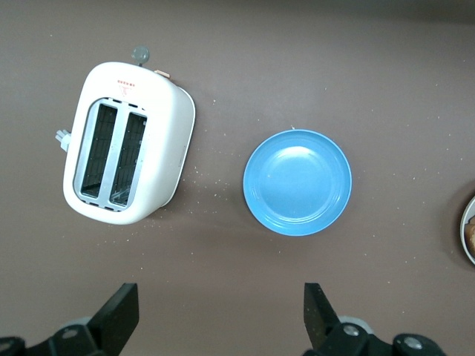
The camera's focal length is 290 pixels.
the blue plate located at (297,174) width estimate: 19.8cm
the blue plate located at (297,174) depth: 54.3cm
